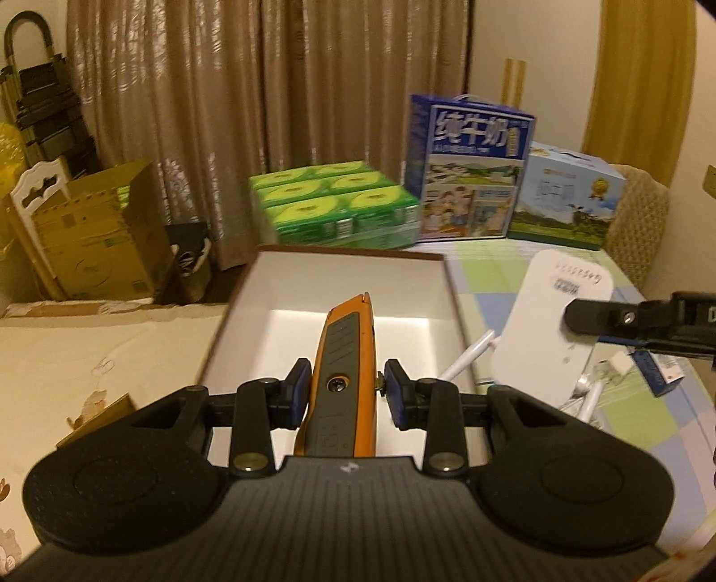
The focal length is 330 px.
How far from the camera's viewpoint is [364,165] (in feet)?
2.344

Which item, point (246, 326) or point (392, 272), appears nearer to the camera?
point (246, 326)

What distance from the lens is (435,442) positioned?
0.067m

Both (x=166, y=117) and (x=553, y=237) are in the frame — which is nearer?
(x=553, y=237)

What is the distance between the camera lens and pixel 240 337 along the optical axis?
1.203 ft

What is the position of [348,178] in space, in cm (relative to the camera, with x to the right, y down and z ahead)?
(-0.2, -21.1, 65.0)

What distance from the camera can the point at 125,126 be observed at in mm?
1196

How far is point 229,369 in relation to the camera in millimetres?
332

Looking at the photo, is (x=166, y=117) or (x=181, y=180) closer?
(x=166, y=117)

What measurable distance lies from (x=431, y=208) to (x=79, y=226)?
99.3cm

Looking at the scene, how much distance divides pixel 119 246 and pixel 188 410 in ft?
3.329

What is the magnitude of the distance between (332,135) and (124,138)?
40.63 inches

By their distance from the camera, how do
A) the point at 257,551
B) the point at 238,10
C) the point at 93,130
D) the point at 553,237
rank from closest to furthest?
the point at 257,551
the point at 553,237
the point at 238,10
the point at 93,130

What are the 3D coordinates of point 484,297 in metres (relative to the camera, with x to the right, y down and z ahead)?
(0.228, 0.024, 0.532)

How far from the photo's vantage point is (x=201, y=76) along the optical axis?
1.130 meters

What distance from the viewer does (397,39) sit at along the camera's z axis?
111.8cm

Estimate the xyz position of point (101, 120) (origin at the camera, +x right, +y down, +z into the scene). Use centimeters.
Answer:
(-123.1, -80.9, 116.4)

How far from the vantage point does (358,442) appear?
0.094 m

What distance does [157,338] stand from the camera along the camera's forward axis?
2.592 ft

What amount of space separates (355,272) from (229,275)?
1446mm

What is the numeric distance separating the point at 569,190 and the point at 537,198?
81 millimetres

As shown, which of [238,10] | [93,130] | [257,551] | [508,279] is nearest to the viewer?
[257,551]

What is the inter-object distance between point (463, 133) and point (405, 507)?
0.581 meters
